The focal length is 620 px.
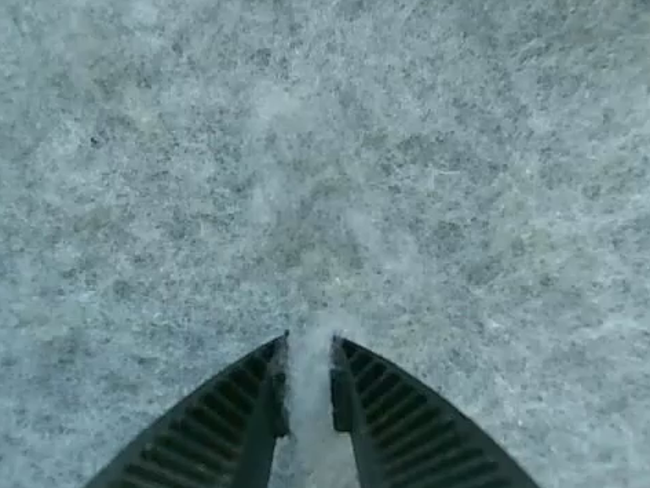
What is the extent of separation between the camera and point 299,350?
13.6cm

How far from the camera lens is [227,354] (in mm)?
137

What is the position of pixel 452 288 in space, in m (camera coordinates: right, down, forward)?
(0.027, 0.010, 0.134)

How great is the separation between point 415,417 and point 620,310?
5.6cm

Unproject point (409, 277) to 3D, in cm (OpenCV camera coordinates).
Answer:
(1.8, 0.7, 13.5)

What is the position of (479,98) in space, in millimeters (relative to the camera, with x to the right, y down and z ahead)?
(34, -32, 137)

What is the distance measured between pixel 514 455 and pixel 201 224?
0.084 metres

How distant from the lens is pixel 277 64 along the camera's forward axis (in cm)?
14.2

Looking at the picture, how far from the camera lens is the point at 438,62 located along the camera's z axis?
0.456ft

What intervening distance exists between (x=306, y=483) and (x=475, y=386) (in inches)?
1.65

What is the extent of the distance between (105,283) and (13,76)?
54 millimetres

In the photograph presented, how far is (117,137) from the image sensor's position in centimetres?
14.4

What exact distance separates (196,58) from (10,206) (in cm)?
5.5

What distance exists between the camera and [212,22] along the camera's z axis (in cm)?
14.4

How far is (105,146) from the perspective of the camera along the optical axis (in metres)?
0.144

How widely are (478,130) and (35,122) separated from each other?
0.101 m

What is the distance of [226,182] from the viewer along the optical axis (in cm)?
14.1

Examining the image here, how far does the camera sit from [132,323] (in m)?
0.140
